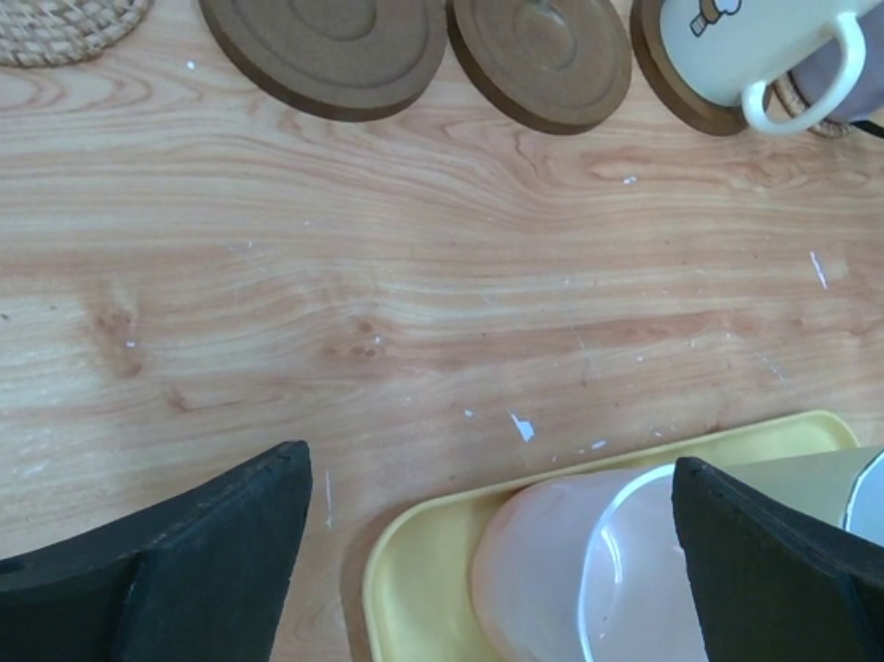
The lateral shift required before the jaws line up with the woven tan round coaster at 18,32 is 17.3 cm left.
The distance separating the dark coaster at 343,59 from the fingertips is 21.3 cm.
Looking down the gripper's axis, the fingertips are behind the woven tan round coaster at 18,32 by 15.4 cm.
